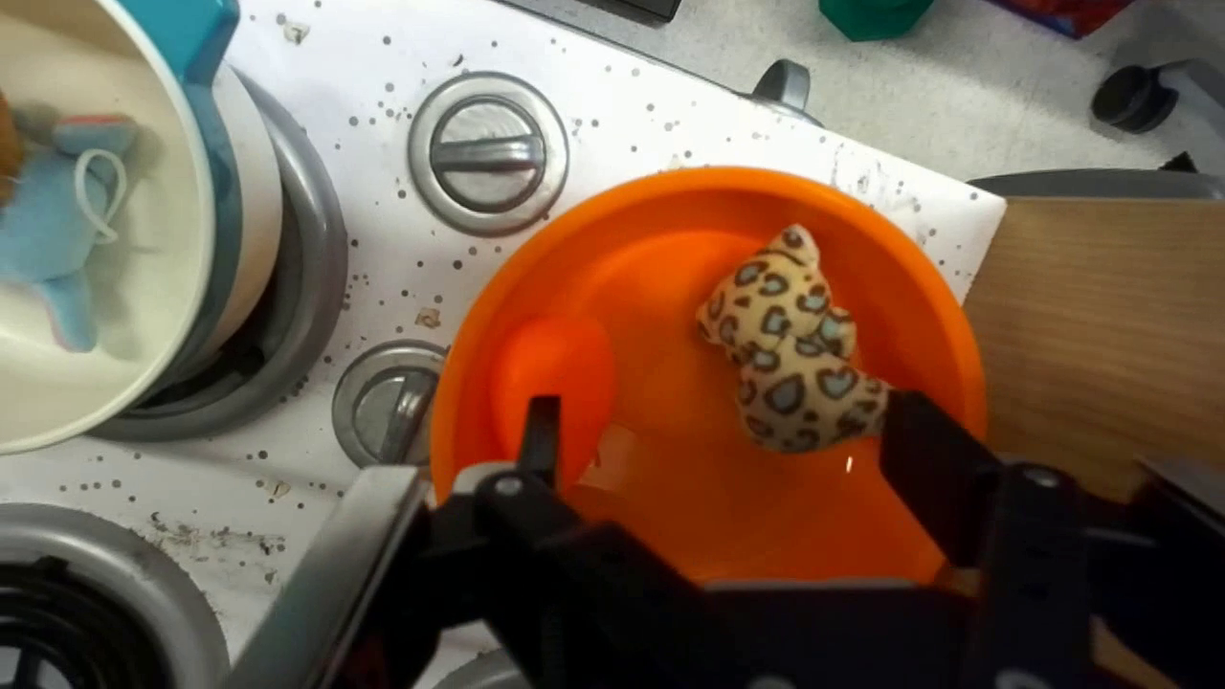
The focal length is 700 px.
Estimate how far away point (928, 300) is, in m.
0.201
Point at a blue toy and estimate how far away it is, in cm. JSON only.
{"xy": [58, 211], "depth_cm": 19.6}
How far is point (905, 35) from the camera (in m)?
0.804
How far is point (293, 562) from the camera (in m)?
0.267
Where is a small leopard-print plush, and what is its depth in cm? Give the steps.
Pixel: (790, 354)
Edge pixels: (742, 264), (839, 443)
Size in the image = √((839 - 742)² + (443 - 264)²) = 204 px
Physical size ≈ 6.1 cm
Depth = focal length × physical size / size in the image = 700 × 6.1 / 204 = 20.9 cm
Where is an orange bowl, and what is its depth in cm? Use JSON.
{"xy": [702, 186], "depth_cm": 19.4}
